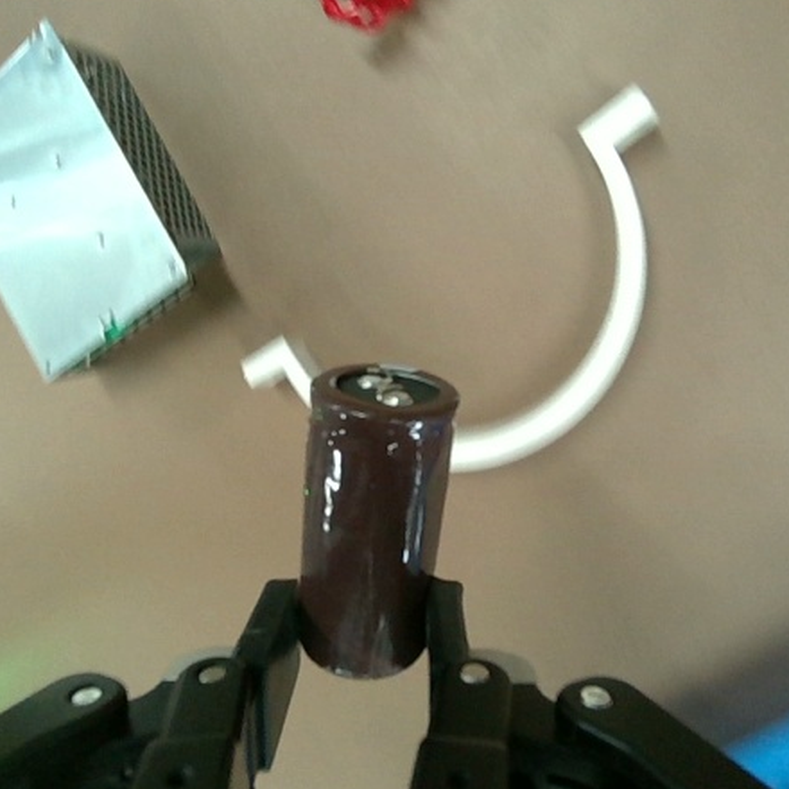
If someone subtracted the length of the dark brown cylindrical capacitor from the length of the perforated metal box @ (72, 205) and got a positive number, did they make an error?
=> no
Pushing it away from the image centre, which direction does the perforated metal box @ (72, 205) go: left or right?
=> left
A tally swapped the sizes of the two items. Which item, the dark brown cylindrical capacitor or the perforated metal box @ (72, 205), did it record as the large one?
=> the dark brown cylindrical capacitor
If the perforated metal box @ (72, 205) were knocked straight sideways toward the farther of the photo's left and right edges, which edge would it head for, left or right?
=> right
